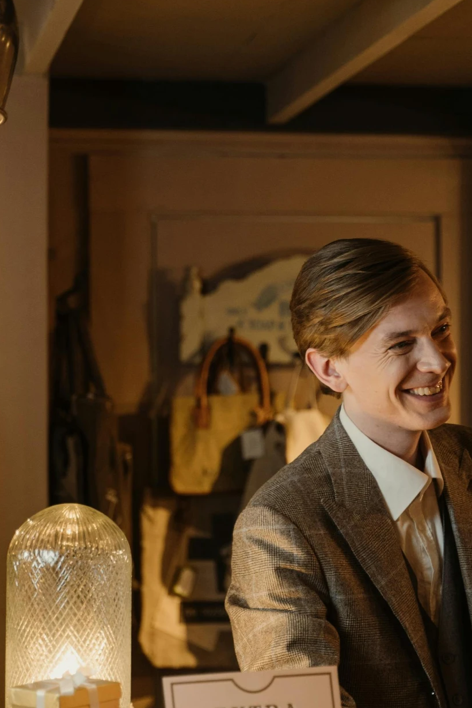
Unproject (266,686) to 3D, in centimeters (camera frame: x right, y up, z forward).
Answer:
(4, -39, 168)

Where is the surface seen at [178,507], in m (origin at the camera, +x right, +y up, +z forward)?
(-0.21, -0.55, 5.14)

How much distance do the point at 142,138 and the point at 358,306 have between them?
315 centimetres

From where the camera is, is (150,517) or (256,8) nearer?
(256,8)

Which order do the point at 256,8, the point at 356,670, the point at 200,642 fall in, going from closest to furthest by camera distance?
1. the point at 356,670
2. the point at 256,8
3. the point at 200,642

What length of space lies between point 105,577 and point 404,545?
474 millimetres

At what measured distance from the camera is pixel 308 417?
5047 millimetres

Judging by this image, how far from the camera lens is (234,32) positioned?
458cm

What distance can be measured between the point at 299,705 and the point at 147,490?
347cm

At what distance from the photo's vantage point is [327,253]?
2.28 m

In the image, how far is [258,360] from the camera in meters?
5.15

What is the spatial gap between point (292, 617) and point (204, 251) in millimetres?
3304

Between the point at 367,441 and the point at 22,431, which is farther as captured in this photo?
the point at 22,431

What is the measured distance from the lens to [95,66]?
198 inches

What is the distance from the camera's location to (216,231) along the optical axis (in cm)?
524

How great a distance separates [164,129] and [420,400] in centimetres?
322

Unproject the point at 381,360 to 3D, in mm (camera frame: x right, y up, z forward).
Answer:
(223, -9, 2190)

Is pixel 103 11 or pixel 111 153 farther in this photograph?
pixel 111 153

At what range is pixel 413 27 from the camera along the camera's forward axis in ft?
13.0

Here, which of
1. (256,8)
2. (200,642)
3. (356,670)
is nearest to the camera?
(356,670)

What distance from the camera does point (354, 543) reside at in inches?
83.6

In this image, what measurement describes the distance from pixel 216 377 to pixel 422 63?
1.32 m

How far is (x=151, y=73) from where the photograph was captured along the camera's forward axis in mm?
5145
